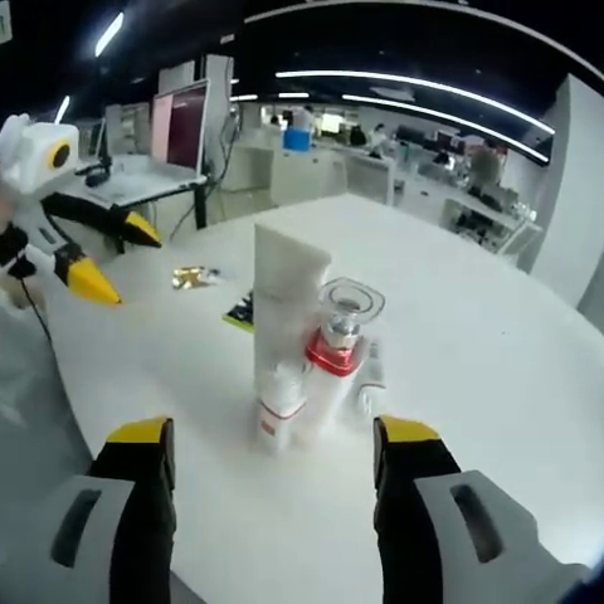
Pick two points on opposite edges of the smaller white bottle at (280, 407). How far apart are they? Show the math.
True size ≈ 3.2 cm
Edges: (259, 407), (302, 407)
Size in the image = 302 − 259 = 43 px
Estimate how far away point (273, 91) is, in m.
3.87
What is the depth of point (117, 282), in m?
0.44
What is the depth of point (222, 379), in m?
0.30
